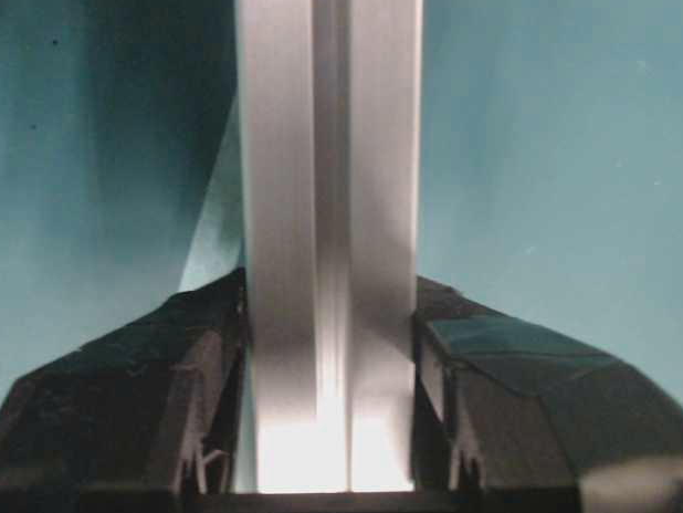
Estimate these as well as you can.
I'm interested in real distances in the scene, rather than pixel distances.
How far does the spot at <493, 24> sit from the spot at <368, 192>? Around 6.6cm.
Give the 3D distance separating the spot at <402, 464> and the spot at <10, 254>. Around 10.0cm.
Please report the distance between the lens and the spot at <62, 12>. Around 15.0cm.
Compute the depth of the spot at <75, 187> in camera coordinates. Around 15.9cm.
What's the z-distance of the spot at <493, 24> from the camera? Around 16.0cm.
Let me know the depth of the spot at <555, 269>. Around 17.7cm.
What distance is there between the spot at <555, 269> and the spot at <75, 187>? Around 11.7cm.
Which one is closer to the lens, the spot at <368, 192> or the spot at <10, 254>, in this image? The spot at <368, 192>.
